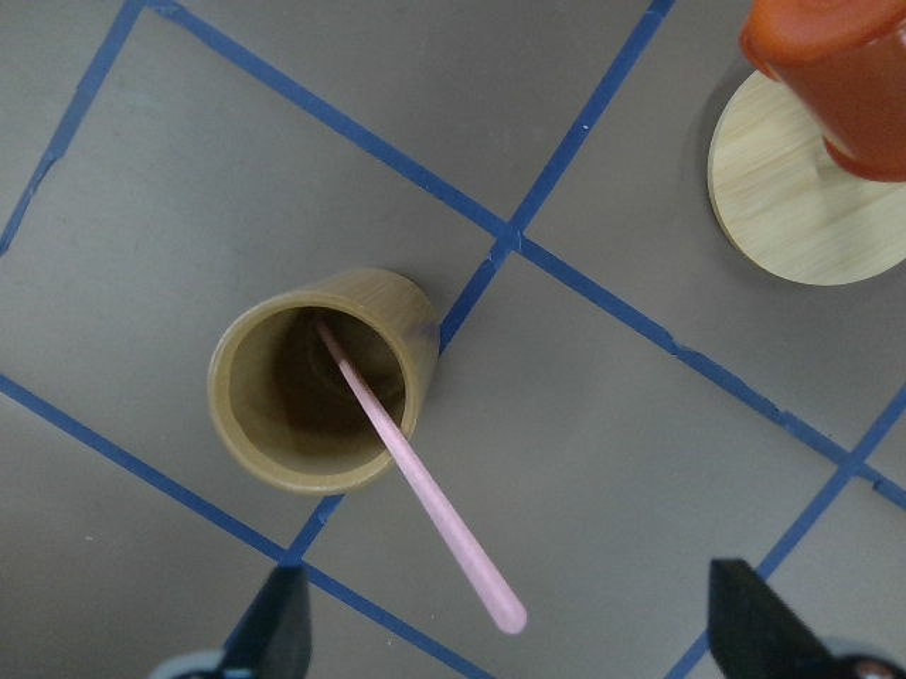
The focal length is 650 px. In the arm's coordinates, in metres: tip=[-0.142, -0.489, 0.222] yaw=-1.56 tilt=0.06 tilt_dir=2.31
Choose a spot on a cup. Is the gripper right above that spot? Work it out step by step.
Cup: pixel (288, 416)
Going straight down, the gripper lands at: (494, 390)
Gap right in the picture ≈ -0.098 m
Gap up in the picture ≈ 0.004 m
Picture right, in the arm's axes = (cos(yaw), sin(yaw)) = (cos(-1.56), sin(-1.56)) = (0.011, -1.000)
Picture up, in the arm's axes = (-sin(yaw), cos(yaw)) = (1.000, 0.011)
Move = gap right · picture right + gap up · picture up = -0.098 · (0.011, -1.000) + 0.004 · (1.000, 0.011) = (0.003, 0.098) m
New position = tip + move = (-0.142, -0.489) + (0.003, 0.098) = (-0.139, -0.391) m
Distance to move = √(0.003² + 0.098²) = 0.098 m
Lined up (within 0.02 m)? 0.098 ≥ 0.02, so no
